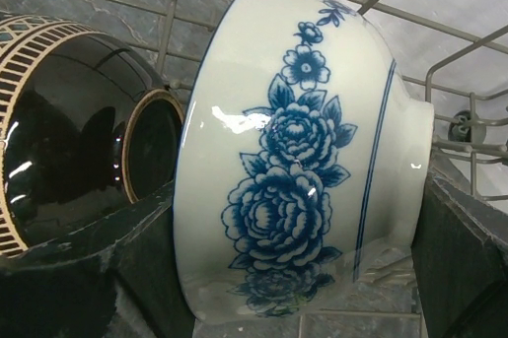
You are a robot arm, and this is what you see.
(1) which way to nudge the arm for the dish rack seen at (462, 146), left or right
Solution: Right.
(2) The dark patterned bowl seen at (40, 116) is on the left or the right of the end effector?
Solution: Left.
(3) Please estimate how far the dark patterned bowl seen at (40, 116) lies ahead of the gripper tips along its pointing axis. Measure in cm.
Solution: Approximately 0.9 cm.
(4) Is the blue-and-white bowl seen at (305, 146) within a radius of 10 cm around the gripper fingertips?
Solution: Yes.
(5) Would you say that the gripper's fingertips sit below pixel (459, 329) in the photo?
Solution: No.
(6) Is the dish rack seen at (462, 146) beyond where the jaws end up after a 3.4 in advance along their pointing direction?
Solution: Yes.
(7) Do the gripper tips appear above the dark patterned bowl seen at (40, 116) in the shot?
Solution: No.
